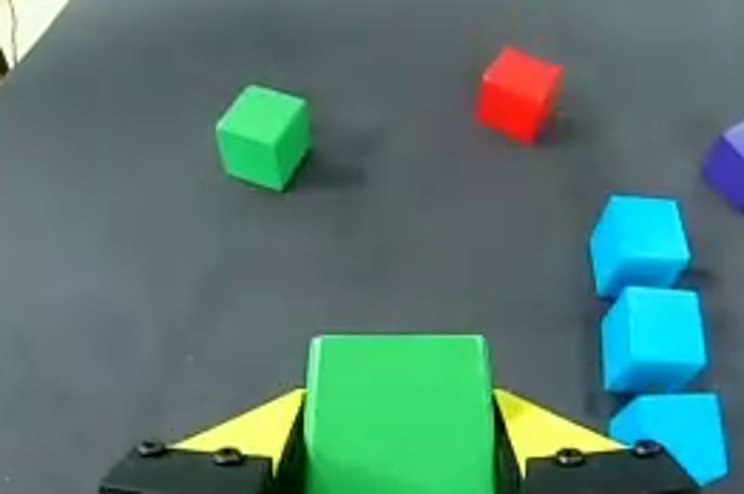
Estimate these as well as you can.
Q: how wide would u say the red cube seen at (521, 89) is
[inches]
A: 1.3 inches
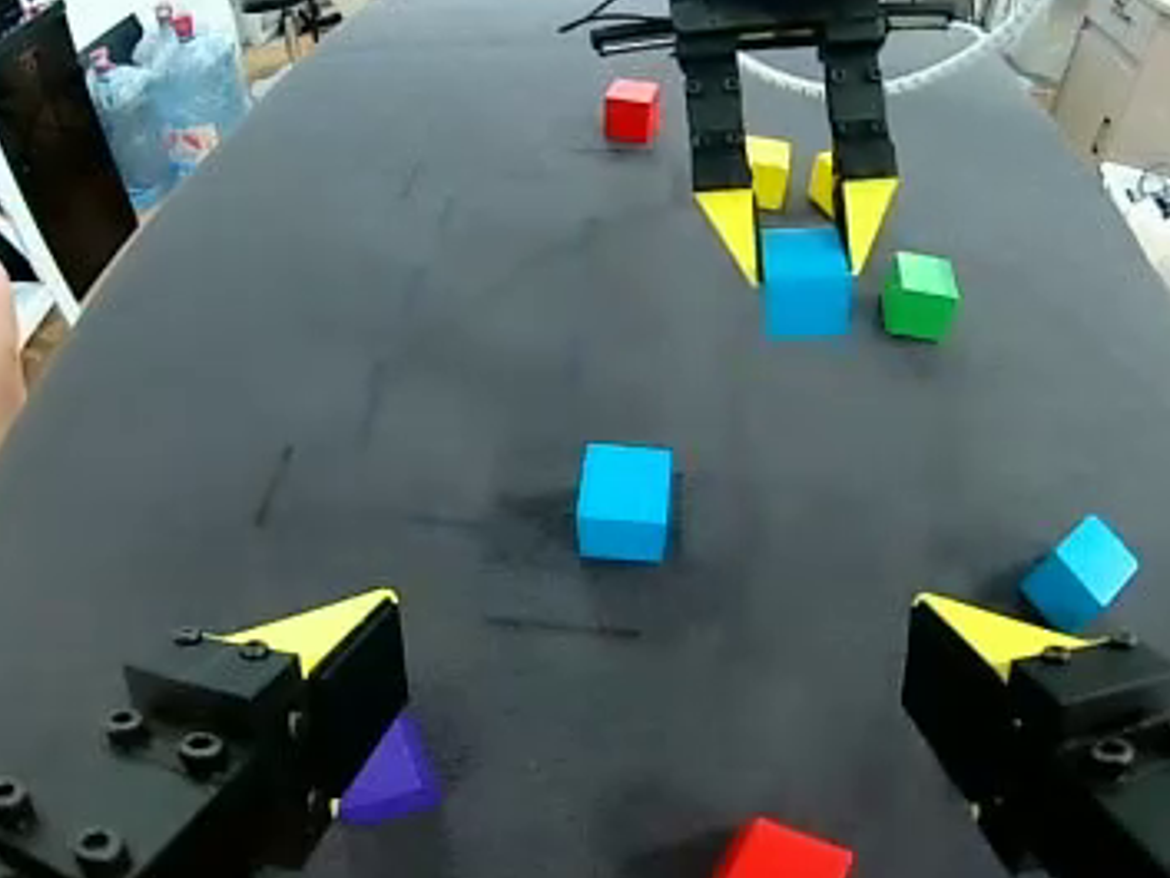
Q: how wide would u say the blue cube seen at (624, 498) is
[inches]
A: 1.2 inches
